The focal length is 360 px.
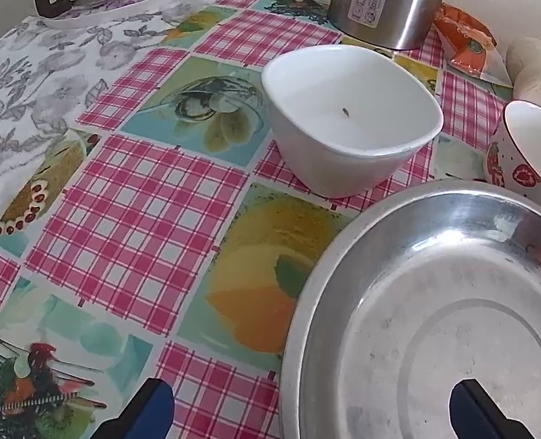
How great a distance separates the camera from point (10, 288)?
197 mm

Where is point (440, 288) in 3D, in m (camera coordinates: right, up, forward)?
(0.095, -0.037, 0.183)

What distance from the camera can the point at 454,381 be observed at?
156mm

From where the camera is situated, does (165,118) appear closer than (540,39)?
Yes

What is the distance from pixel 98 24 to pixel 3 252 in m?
0.33

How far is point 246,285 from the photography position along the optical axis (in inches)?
8.25

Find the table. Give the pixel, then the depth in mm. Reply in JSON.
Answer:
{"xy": [135, 220], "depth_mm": 229}

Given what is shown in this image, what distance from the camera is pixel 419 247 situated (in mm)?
193

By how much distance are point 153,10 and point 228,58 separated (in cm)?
18.0

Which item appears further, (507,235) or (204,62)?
(204,62)

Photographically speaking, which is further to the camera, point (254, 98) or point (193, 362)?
point (254, 98)

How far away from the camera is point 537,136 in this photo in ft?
0.86

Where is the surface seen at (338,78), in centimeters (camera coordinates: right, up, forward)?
(5.0, 11.3, 26.5)

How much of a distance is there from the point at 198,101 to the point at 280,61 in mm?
93

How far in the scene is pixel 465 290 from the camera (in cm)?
18.3

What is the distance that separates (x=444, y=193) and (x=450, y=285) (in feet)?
0.17

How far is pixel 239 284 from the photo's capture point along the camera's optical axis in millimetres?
210

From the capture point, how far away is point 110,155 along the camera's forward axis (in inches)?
10.18
